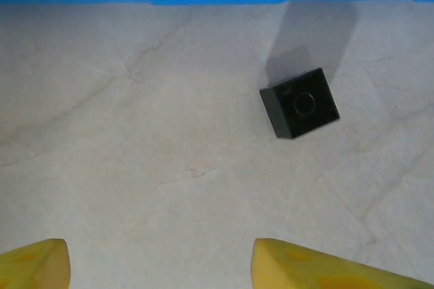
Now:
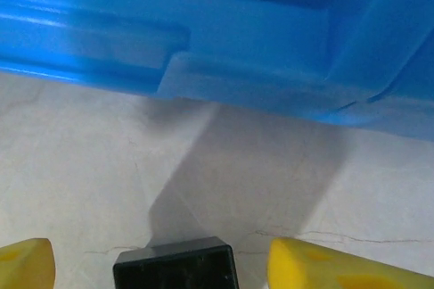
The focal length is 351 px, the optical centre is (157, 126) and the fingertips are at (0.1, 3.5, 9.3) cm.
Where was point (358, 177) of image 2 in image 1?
[364, 29]
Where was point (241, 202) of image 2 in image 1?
[309, 53]
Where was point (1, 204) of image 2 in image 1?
[188, 83]
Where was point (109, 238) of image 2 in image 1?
[248, 87]
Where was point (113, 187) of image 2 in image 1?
[243, 60]
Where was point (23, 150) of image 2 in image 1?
[191, 50]
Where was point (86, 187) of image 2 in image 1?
[230, 64]
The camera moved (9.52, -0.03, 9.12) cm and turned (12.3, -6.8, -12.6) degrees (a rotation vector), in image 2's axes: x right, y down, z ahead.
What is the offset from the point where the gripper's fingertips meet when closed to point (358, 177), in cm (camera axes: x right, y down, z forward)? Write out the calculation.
In image 1: (364, 29)
Lens distortion: small
With the camera's turn undone = (364, 29) rotated by (-12.3, 6.8, 12.6) degrees = (428, 156)
Shift in x = 428 - 358 = 70 px
Pixels from centre = 428 - 157 = 271 px
Depth = (focal length * move right - pixels from centre * move ahead) / shift = (351 * 9.52 - 271 * 9.12) / 70 = (3341.52 - 2471.52) / 70 = 870 / 70 = 12.4 cm
Right of the camera = (x - centre x) * depth / focal length = (358 - 157) * 12.4 / 351 = 7.1 cm
Down from the camera = (y - centre y) * depth / focal length = (177 - 126) * 12.4 / 351 = 1.8 cm
From the fingertips = (right, down, depth) - fingertips = (7.1, 1.8, 12.4) - (0.1, 3.5, 9.3) = (7.0, -1.7, 3.1) cm
Between the fingers? no
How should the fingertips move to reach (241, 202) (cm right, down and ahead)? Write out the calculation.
In image 1: (309, 53)
Lens distortion: small
With the camera's turn undone = (309, 53) rotated by (-12.3, 6.8, 12.6) degrees = (364, 168)
Shift in x = 364 - 241 = 123 px
Pixels from centre = 364 - 157 = 207 px
Depth = (focal length * move right - pixels from centre * move ahead) / shift = (351 * 9.52 - 207 * 9.12) / 123 = (3341.52 - 1887.84) / 123 = 1453.68 / 123 = 11.8 cm
Right of the camera = (x - centre x) * depth / focal length = (241 - 157) * 11.8 / 351 = 2.8 cm
Down from the camera = (y - centre y) * depth / focal length = (202 - 126) * 11.8 / 351 = 2.6 cm
From the fingertips = (right, down, depth) - fingertips = (2.8, 2.6, 11.8) - (0.1, 3.5, 9.3) = (2.7, -0.9, 2.5) cm
Between the fingers? no
